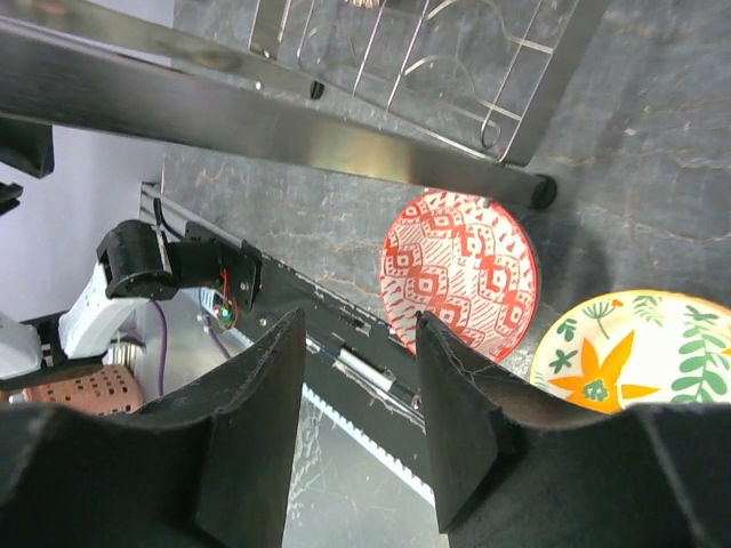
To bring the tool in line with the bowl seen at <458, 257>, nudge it right.
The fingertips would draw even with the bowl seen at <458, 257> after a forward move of 5.4 in.
